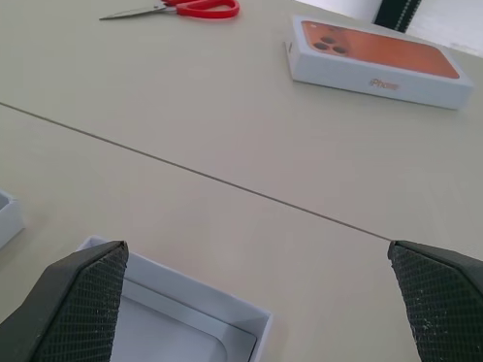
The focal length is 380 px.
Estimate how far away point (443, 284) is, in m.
0.078
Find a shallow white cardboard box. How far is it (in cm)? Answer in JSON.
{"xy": [190, 340], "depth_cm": 18.4}
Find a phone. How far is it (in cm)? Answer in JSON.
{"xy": [338, 41], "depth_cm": 39.1}
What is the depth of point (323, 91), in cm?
37.6
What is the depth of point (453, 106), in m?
0.402
